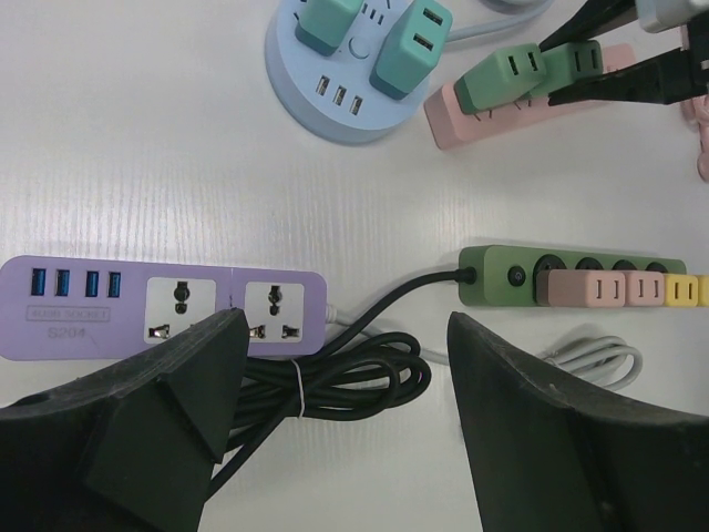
Tell me whether the green plug seen at (515, 69) needs to go down or up in the image to reach the purple power strip seen at (48, 326).

down

As the frame is displayed, does the pink power strip seen at (454, 130) sit down or up from the purple power strip seen at (48, 326)?

up

Using the purple power strip seen at (48, 326) as the baseline, is the pink power strip seen at (454, 130) closer to the camera or farther from it?

farther

To reach the green plug seen at (515, 69), which way would the purple power strip seen at (48, 326) need to slide across the image, right or left?

right

Is the green plug seen at (515, 69) broader than 2 centimetres?

Yes.

